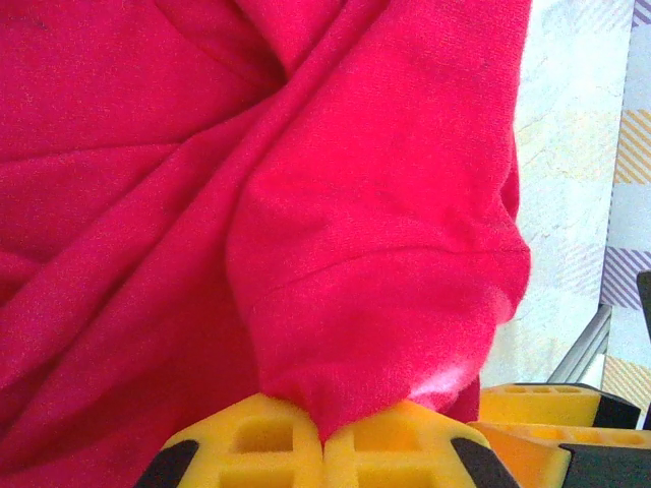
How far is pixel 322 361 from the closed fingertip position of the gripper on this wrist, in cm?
2.2

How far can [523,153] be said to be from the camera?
27.4cm

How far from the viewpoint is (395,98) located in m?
0.104

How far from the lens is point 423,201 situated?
110 mm

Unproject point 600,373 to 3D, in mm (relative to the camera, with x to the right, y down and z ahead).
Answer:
(414, 189, 581)

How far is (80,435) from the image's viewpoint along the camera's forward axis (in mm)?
95

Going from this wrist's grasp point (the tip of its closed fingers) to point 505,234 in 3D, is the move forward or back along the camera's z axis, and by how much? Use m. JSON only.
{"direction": "forward", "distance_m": 0.028}

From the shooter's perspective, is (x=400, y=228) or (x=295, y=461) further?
(x=400, y=228)

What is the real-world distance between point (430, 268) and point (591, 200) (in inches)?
15.50

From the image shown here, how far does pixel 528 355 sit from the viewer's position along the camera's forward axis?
1.175ft

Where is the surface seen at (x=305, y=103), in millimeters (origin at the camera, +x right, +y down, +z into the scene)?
(-4, -37, 103)

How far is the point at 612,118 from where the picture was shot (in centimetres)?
39.7

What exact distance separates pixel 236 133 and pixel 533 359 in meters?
0.371

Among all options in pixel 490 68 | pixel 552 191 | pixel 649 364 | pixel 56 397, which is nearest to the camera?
pixel 56 397

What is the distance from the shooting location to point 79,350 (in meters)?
0.089

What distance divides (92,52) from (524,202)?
0.285m

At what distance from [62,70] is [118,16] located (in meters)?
0.018

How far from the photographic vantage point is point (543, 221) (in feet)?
1.057

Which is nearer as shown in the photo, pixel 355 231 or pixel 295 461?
pixel 295 461

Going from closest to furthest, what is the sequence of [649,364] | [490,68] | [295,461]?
[295,461] < [490,68] < [649,364]

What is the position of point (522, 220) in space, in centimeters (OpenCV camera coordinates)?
(15.0, -1.9, 29.4)

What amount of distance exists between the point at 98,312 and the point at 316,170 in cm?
6.2

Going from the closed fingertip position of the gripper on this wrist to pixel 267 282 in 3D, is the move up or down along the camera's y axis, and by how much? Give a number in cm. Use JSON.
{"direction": "up", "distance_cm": 2.7}

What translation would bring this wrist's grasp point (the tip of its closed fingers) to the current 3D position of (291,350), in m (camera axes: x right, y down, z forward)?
(-0.006, -0.014, -0.013)

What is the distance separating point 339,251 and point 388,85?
0.152 feet

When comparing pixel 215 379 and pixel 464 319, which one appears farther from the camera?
pixel 215 379

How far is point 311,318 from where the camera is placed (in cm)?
8.2
